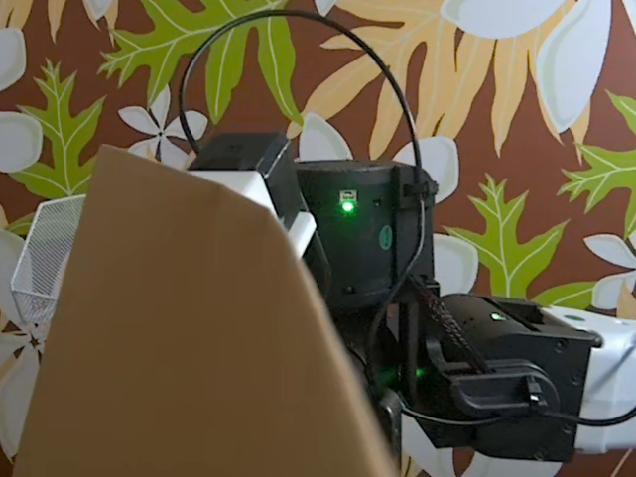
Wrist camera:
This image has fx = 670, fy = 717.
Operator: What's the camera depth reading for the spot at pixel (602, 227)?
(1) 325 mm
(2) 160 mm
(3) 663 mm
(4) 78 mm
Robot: (3) 663 mm
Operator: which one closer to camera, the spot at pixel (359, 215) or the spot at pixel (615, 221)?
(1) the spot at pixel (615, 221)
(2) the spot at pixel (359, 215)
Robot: (2) the spot at pixel (359, 215)
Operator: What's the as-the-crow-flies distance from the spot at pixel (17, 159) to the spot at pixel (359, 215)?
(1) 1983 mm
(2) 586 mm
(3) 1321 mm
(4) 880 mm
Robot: (2) 586 mm
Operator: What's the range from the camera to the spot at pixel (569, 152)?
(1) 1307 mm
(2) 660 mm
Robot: (2) 660 mm
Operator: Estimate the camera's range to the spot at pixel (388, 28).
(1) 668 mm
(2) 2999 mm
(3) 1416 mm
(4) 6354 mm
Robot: (1) 668 mm
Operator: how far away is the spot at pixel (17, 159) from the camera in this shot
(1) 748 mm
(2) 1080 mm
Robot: (1) 748 mm
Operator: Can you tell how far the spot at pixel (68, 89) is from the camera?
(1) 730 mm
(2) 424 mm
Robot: (1) 730 mm
